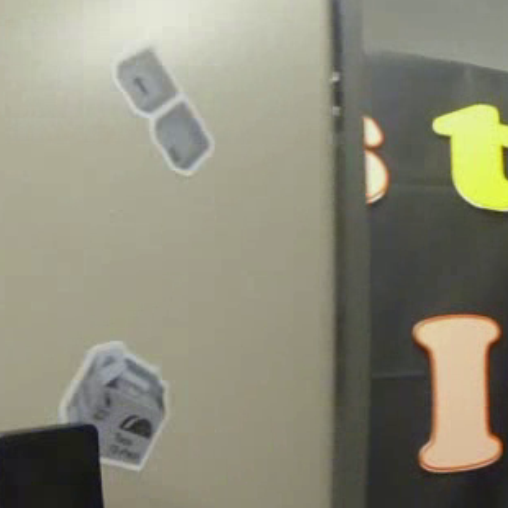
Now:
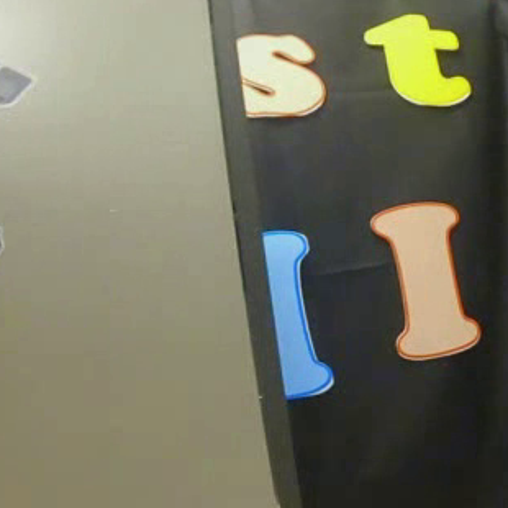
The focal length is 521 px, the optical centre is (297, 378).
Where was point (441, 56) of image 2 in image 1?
[506, 155]
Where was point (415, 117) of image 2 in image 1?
[471, 219]
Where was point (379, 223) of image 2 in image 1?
[421, 331]
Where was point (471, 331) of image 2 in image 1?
[493, 448]
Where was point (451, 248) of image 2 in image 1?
[488, 364]
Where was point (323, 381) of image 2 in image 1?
hidden
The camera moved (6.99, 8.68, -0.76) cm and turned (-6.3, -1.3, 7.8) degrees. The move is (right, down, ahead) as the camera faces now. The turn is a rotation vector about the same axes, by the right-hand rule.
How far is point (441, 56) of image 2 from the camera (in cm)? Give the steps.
Match in image 1: (506, 155)
Lens distortion: too large to triangulate
Depth ≈ 85.0 cm
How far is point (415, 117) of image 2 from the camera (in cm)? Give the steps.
Match in image 1: (471, 219)
Lens distortion: too large to triangulate
Depth ≈ 85.2 cm
